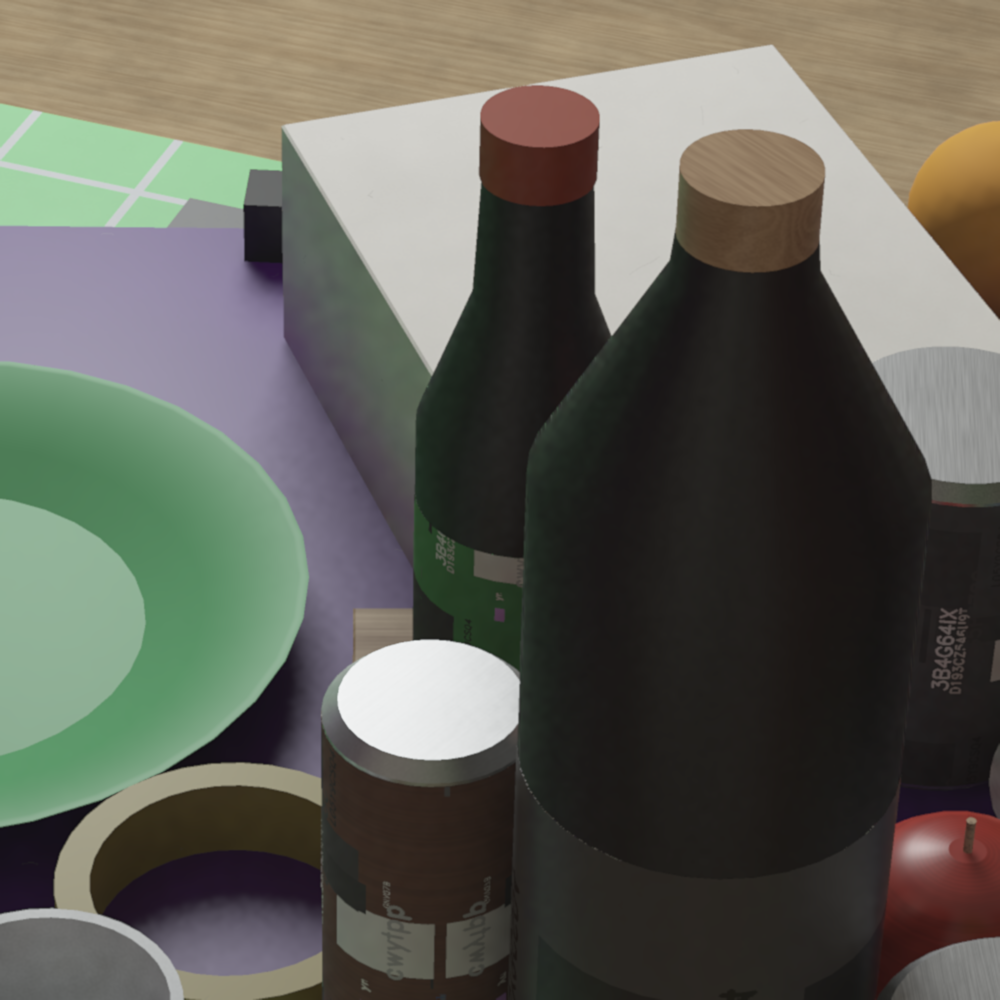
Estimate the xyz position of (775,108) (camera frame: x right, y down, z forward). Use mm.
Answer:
(90, -127, 1244)

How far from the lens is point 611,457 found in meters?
0.801

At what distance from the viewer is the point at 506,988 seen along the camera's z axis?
3.128 ft

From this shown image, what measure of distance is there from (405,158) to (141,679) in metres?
0.199

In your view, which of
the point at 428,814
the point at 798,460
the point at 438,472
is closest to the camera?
the point at 798,460

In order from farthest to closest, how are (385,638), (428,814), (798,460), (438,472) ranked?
(385,638)
(438,472)
(428,814)
(798,460)

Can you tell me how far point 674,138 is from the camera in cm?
122.8

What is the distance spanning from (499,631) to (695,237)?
0.823 feet

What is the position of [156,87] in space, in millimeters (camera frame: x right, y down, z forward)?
(-232, -279, 2584)

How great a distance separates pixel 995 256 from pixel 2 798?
0.394 meters

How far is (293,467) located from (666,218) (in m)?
0.144

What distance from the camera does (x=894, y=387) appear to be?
1072mm

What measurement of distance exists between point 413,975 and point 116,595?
10.07 inches

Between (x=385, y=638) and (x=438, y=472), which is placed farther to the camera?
(x=385, y=638)

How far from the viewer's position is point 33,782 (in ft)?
3.529

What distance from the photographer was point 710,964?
2.806 ft

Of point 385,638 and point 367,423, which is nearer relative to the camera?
point 385,638

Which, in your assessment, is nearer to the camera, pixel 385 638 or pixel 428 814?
pixel 428 814

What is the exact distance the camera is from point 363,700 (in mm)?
919

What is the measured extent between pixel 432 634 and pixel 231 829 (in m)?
0.090

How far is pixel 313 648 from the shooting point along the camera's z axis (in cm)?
114.7

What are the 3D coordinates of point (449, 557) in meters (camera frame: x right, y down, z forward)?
(-0.013, 0.015, 1.006)

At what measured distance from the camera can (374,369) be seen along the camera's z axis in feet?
3.863
